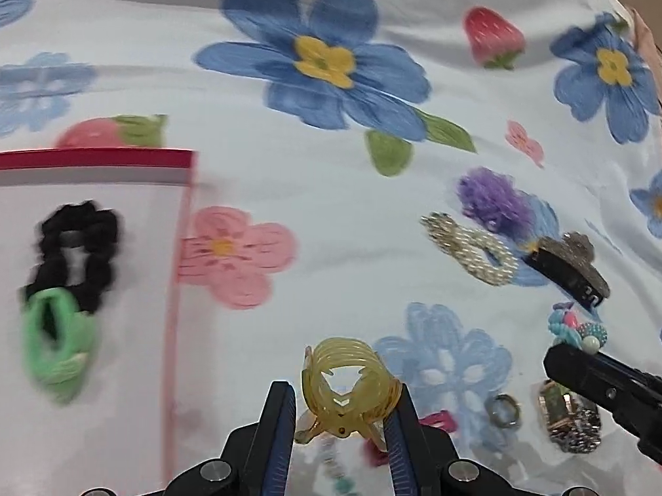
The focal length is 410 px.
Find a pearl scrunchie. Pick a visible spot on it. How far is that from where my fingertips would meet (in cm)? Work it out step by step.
Where the fingertips would meet: pixel (337, 398), depth ≈ 13.1 cm
Pearl scrunchie: pixel (471, 249), depth ≈ 32.1 cm
Forward = object depth - fingertip depth = 32.1 - 13.1 = 19.0 cm
Right of the fingertips ≈ 11.1 cm
Down from the fingertips ≈ -7.1 cm
Total distance = sqrt(forward^2 + right^2 + down^2) = sqrt(19.0^2 + 11.1^2 + (-7.1)^2) = 23.1 cm
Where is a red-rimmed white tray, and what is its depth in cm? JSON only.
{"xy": [28, 160], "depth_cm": 21.9}
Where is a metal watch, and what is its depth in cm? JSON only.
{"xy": [569, 419], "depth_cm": 24.6}
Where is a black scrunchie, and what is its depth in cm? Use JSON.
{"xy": [77, 251], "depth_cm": 19.9}
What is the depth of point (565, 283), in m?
0.349
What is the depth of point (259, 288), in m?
0.239
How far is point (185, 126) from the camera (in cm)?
28.9
